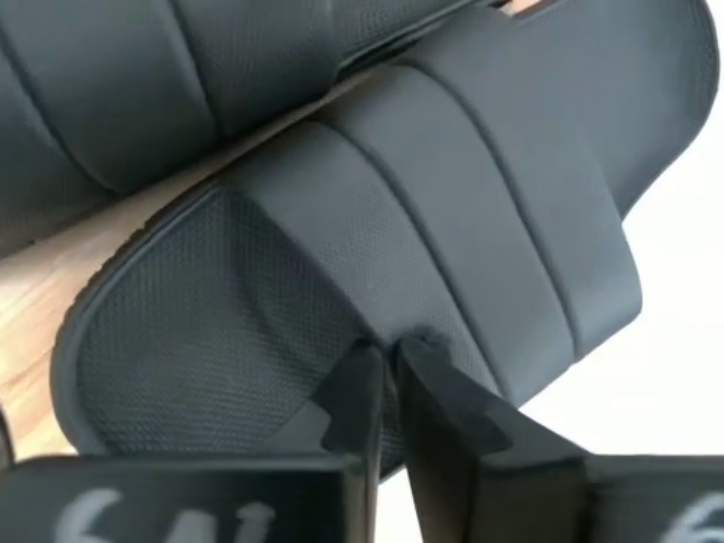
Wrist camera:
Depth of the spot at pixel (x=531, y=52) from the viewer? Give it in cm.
12.6
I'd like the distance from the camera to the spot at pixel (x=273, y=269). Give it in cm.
11.3
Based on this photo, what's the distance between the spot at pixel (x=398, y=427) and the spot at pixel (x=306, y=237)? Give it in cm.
4.5
